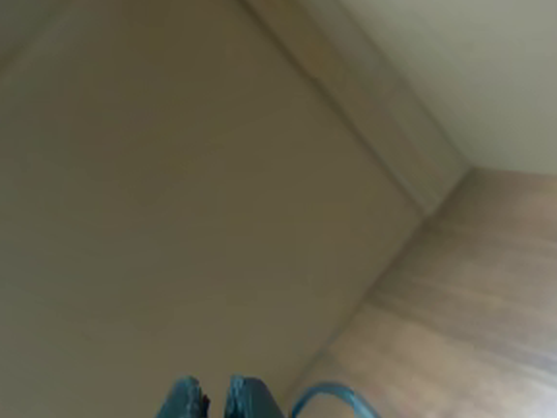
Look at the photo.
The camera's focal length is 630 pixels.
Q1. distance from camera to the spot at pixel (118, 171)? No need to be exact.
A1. 32 inches.

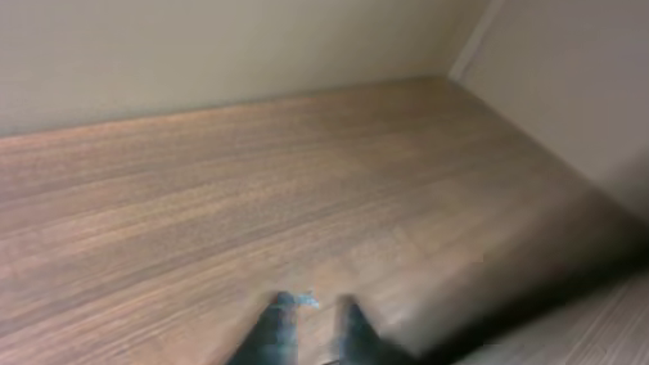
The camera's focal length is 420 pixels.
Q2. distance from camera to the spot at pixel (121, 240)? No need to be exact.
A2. 16 inches.

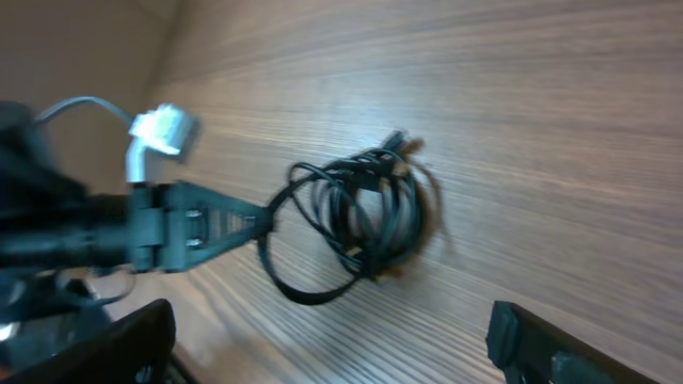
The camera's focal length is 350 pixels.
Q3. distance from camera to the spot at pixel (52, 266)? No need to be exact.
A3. 10 inches.

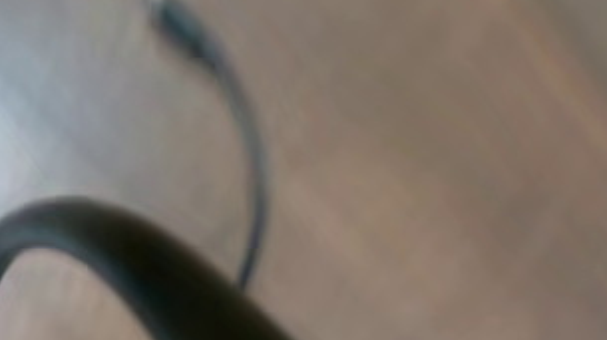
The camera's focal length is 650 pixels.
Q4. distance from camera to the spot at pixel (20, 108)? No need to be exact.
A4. 11 inches.

